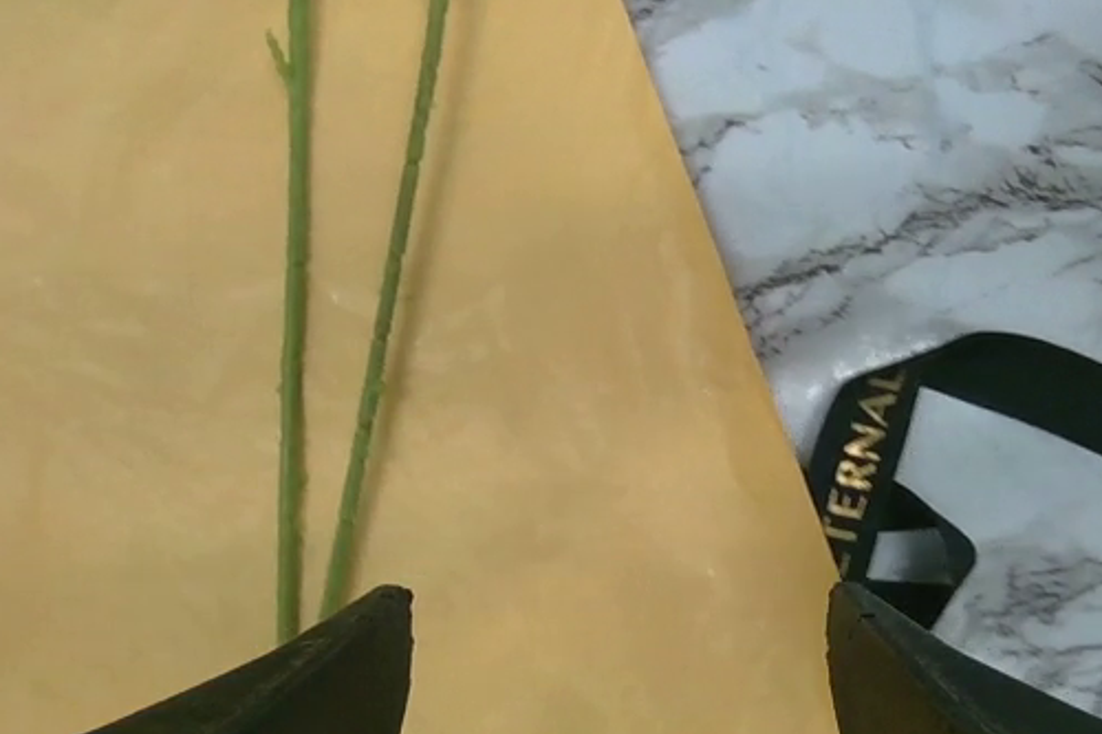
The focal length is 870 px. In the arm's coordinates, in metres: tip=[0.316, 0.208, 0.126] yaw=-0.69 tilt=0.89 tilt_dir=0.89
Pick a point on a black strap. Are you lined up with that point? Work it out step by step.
Black strap: pixel (1039, 384)
Where the gripper would land if lowered vertically: (632, 566)
Offset right in the picture: about 0.122 m
Offset up in the picture: about 0.052 m
Picture right, in the arm's axes = (cos(yaw), sin(yaw)) = (cos(-0.69), sin(-0.69)) = (0.771, -0.637)
Picture up, in the arm's axes = (-sin(yaw), cos(yaw)) = (0.637, 0.771)
Move = offset right * picture right + offset up * picture up = 0.122 * (0.771, -0.637) + 0.052 * (0.637, 0.771) = (0.127, -0.038) m
Goal = tip + move = (0.316, 0.208) + (0.127, -0.038) = (0.443, 0.170) m
Length of the move = sqrt(0.127^2 + (-0.038)^2) = 0.133 m
Lined up (within 0.02 m)? 0.133 >= 0.02, so no
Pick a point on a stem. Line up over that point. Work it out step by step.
Stem: pixel (344, 543)
Where the gripper would land if lowered vertically: (632, 566)
Offset right in the picture: about -0.085 m
Offset up in the picture: about 0.007 m
Picture right, in the arm's axes = (cos(yaw), sin(yaw)) = (cos(-0.69), sin(-0.69)) = (0.771, -0.637)
Picture up, in the arm's axes = (-sin(yaw), cos(yaw)) = (0.637, 0.771)
Move = offset right * picture right + offset up * picture up = -0.085 * (0.771, -0.637) + 0.007 * (0.637, 0.771) = (-0.061, 0.060) m
Goal = tip + move = (0.316, 0.208) + (-0.061, 0.060) = (0.255, 0.268) m
Length of the move = sqrt((-0.061)^2 + 0.060^2) = 0.086 m
Lined up before the move (within 0.02 m)? 0.086 >= 0.02, so no
